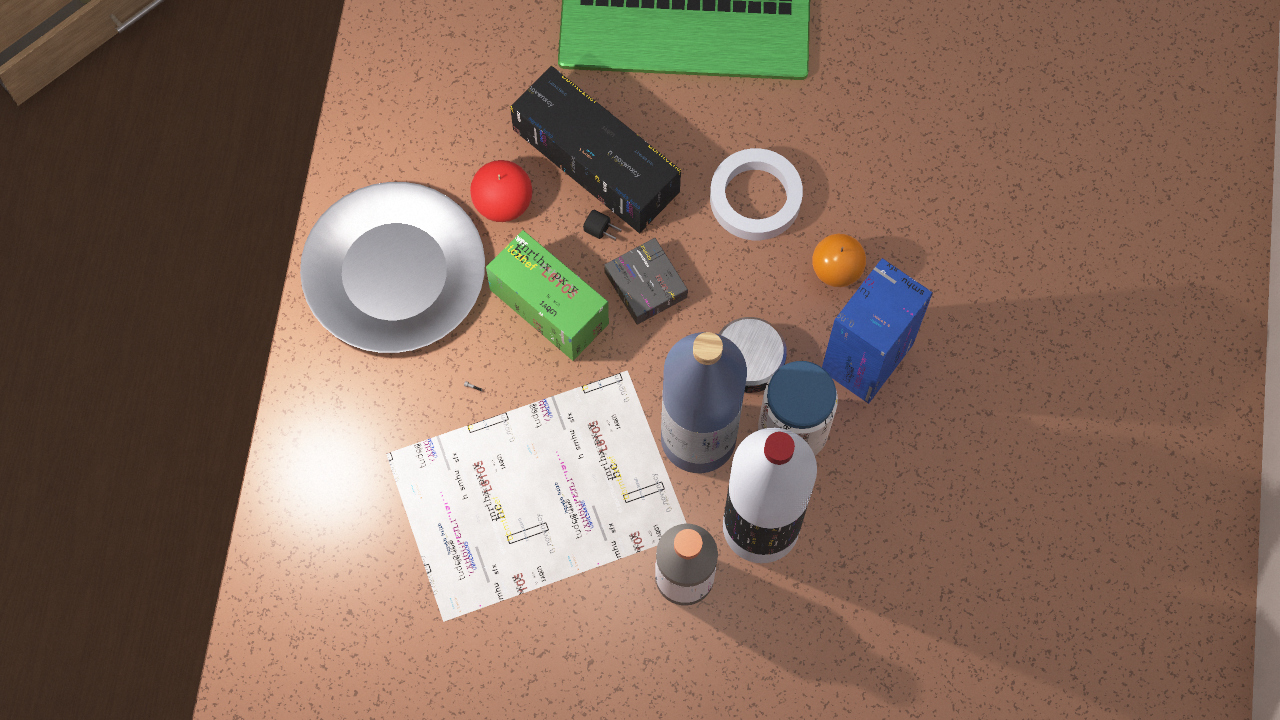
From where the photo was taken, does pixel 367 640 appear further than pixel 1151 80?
No

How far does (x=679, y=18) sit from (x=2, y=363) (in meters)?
1.38

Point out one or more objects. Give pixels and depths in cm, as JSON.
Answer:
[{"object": "jar", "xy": [800, 402], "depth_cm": 224.6}, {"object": "plate", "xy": [392, 267], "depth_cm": 244.1}]

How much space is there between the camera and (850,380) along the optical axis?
7.760 feet

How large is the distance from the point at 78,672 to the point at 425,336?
3.531 feet

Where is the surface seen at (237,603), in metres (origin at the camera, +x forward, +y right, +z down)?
(2.308, -0.454, 0.274)

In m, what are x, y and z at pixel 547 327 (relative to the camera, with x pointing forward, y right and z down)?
(2.372, -0.107, -0.038)

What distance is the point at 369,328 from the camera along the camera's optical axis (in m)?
2.41

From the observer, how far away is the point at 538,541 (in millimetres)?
2333

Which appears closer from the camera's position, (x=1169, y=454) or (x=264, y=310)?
(x=1169, y=454)

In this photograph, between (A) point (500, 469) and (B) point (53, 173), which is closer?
(A) point (500, 469)

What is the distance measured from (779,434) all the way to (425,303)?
1.841 feet

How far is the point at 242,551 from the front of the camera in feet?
7.64

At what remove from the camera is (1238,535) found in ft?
7.67

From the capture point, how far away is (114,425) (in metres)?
3.26

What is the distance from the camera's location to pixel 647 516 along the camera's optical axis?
234.4 cm

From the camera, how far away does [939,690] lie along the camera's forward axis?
227.9 centimetres

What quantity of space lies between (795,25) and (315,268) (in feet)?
2.18
